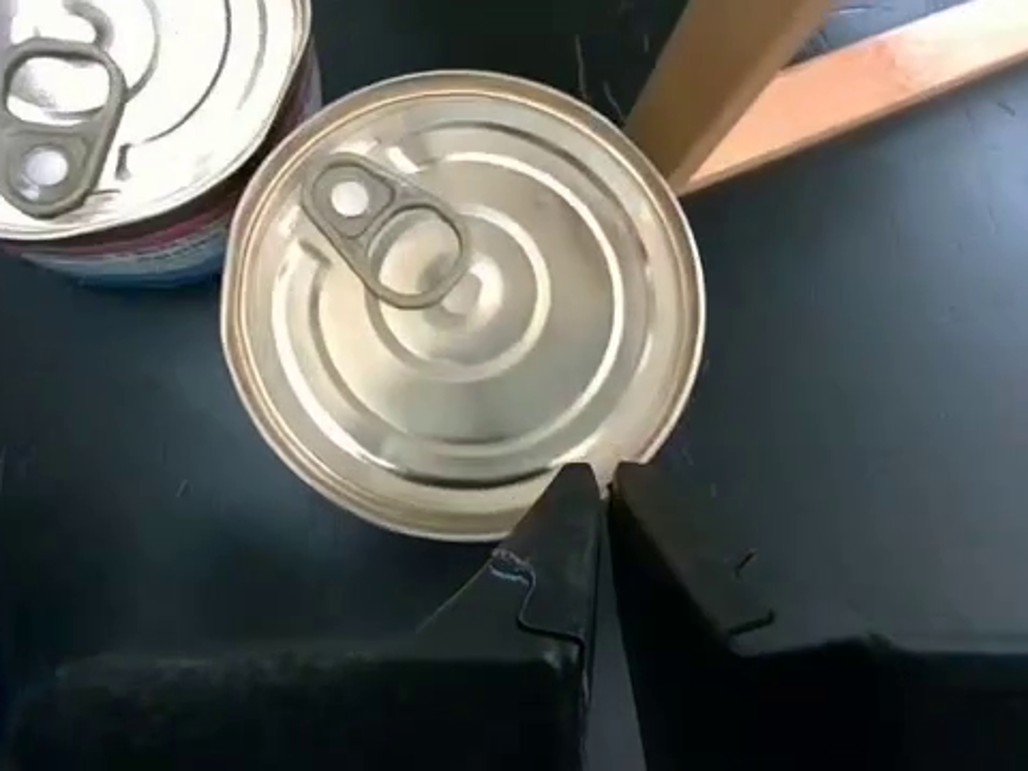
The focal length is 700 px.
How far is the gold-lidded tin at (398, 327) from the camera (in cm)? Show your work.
Actual span: about 8.1 cm
Edge pixels: (240, 393), (681, 209)
Span in the image = sqrt((681 - 240)^2 + (393 - 209)^2) = 478 px
Distance = focal length * actual span / span in the image = 700 * 8.1 / 478 = 11.9 cm
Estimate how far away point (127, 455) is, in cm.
14.9
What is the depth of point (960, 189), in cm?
19.1
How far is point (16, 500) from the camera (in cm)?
14.5
